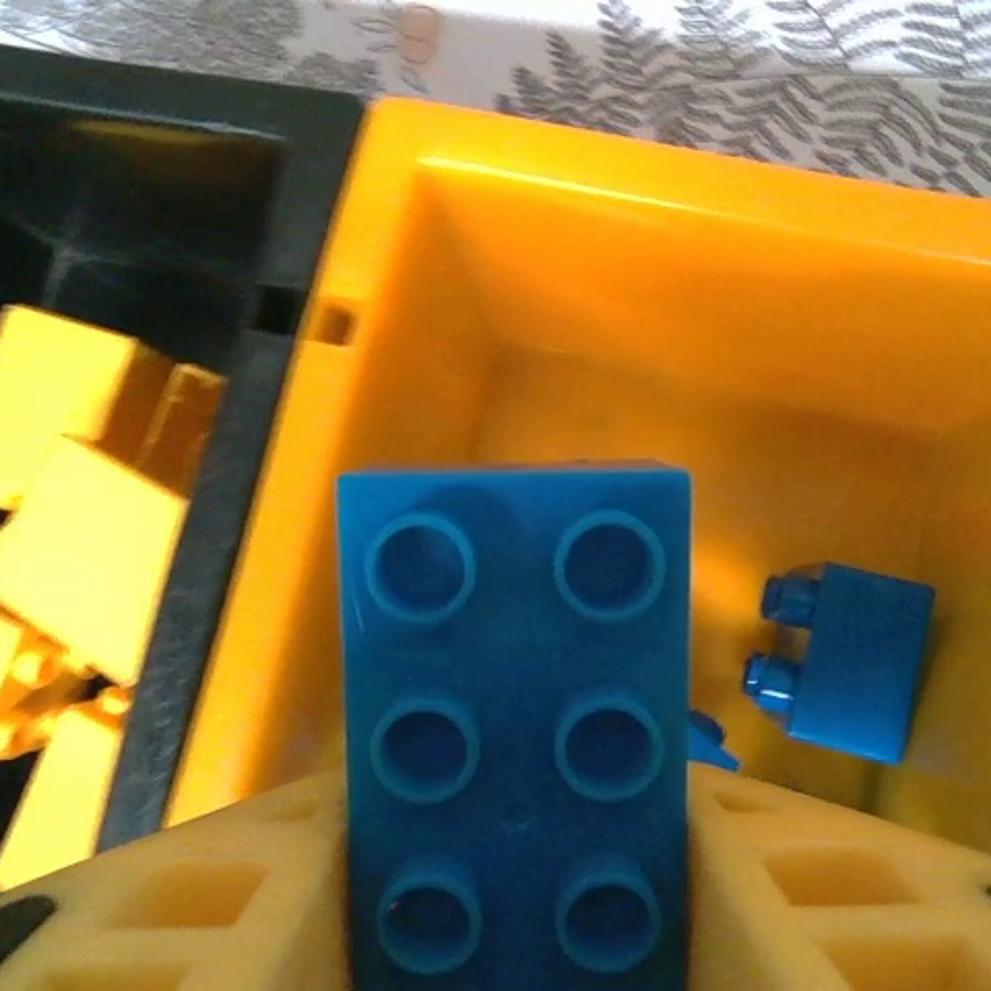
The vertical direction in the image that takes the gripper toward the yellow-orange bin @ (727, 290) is up.
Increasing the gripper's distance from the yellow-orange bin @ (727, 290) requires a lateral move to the left.
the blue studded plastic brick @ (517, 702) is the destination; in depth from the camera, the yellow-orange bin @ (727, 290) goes closer
